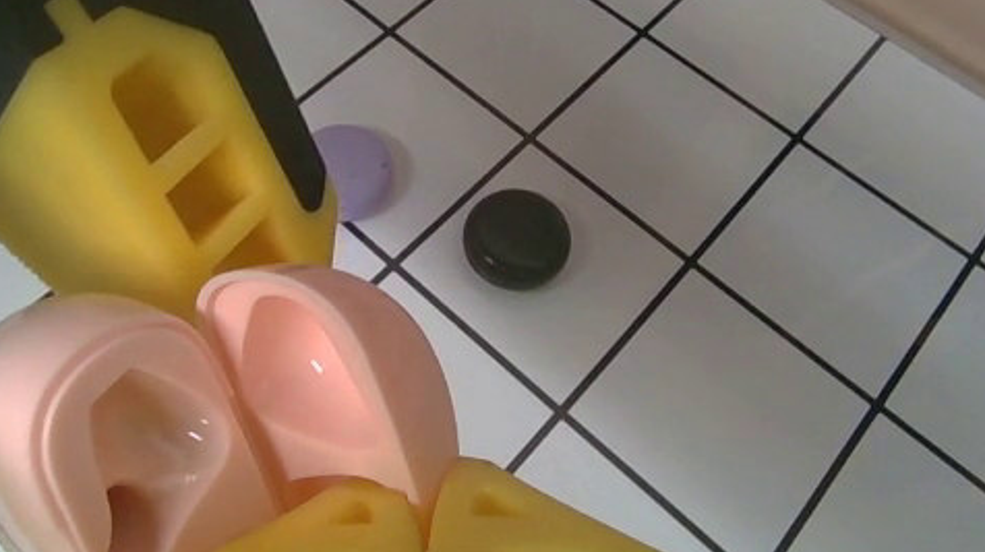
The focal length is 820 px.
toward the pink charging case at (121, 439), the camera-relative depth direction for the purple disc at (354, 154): closer
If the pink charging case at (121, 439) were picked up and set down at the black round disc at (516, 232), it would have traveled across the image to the right.
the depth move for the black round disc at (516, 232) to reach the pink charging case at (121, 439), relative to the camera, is closer
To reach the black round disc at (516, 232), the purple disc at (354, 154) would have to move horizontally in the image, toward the right.
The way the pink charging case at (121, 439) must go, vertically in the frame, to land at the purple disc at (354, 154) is up.
